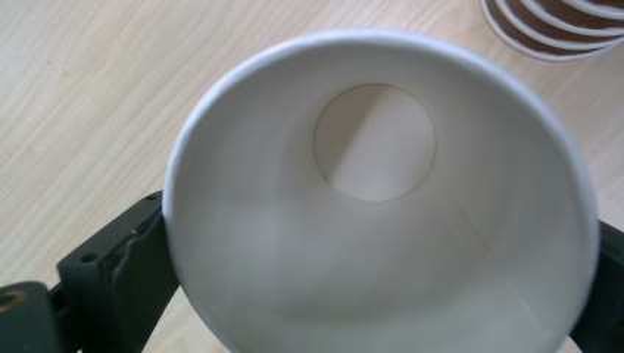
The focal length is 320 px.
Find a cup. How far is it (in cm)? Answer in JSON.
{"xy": [380, 212], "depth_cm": 13.6}
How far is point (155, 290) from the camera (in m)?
0.070
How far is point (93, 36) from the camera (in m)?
0.193
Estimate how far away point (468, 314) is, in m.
0.078
